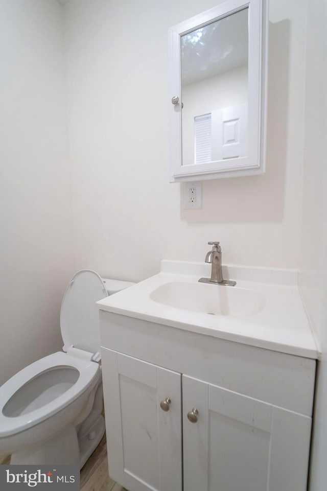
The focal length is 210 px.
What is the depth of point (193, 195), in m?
0.997
